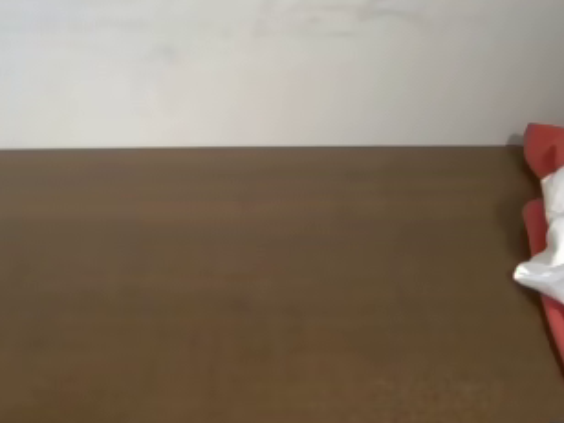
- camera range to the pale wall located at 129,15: 56 cm
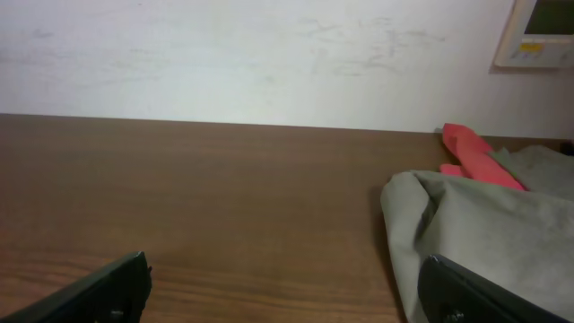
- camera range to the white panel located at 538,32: 50 cm
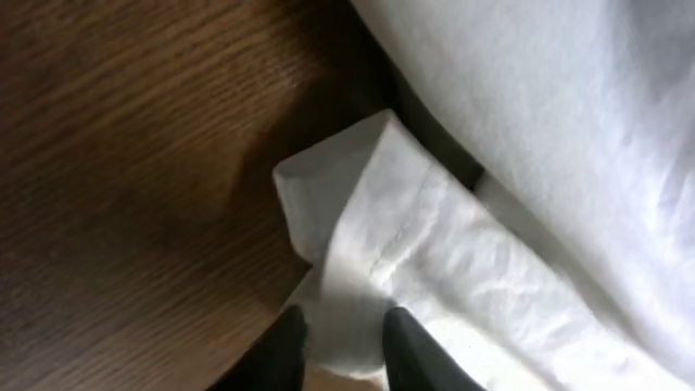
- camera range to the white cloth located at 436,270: 10 cm
